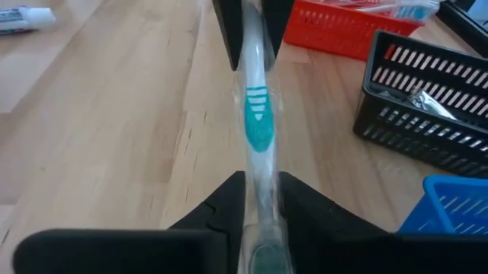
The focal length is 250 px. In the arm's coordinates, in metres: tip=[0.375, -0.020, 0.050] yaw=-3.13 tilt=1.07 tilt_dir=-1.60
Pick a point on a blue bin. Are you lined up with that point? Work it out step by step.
Blue bin: at (458, 217)
Spot straight below the gripper: (266, 181)
Error right in the picture ≈ 0.121 m
Error up in the picture ≈ 0.004 m
Picture right, in the arm's axes = (cos(yaw), sin(yaw)) = (cos(-3.13), sin(-3.13)) = (-1.000, -0.012)
Picture up, in the arm's axes = (-sin(yaw), cos(yaw)) = (0.012, -1.000)
Move = error right × picture right + error up × picture up = 0.121 × (-1.000, -0.012) + 0.004 × (0.012, -1.000) = (-0.121, -0.005) m
Goal = tip + move = (0.375, -0.020) + (-0.121, -0.005) = (0.254, -0.025) m
Distance to move = √((-0.121)² + (-0.005)²) = 0.121 m
Lined up (within 0.02 m)? 0.121 ≥ 0.02, so no
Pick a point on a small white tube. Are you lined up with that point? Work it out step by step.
Small white tube: at (23, 19)
Spot straight below the gripper: (266, 181)
Error right in the picture ≈ -0.242 m
Error up in the picture ≈ 0.208 m
Picture right, in the arm's axes = (cos(yaw), sin(yaw)) = (cos(-3.13), sin(-3.13)) = (-1.000, -0.012)
Picture up, in the arm's axes = (-sin(yaw), cos(yaw)) = (0.012, -1.000)
Move = error right × picture right + error up × picture up = -0.242 × (-1.000, -0.012) + 0.208 × (0.012, -1.000) = (0.244, -0.205) m
Goal = tip + move = (0.375, -0.020) + (0.244, -0.205) = (0.619, -0.225) m
Distance to move = √(0.244² + (-0.205)²) = 0.319 m
Lined up (within 0.02 m)? 0.319 ≥ 0.02, so no
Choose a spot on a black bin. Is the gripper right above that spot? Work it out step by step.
Black bin: at (410, 64)
Spot straight below the gripper: (266, 181)
Error right in the picture ≈ 0.157 m
Error up in the picture ≈ 0.158 m
Picture right, in the arm's axes = (cos(yaw), sin(yaw)) = (cos(-3.13), sin(-3.13)) = (-1.000, -0.012)
Picture up, in the arm's axes = (-sin(yaw), cos(yaw)) = (0.012, -1.000)
Move = error right × picture right + error up × picture up = 0.157 × (-1.000, -0.012) + 0.158 × (0.012, -1.000) = (-0.155, -0.160) m
Goal = tip + move = (0.375, -0.020) + (-0.155, -0.160) = (0.220, -0.180) m
Distance to move = √((-0.155)² + (-0.160)²) = 0.223 m
Lined up (within 0.02 m)? 0.223 ≥ 0.02, so no
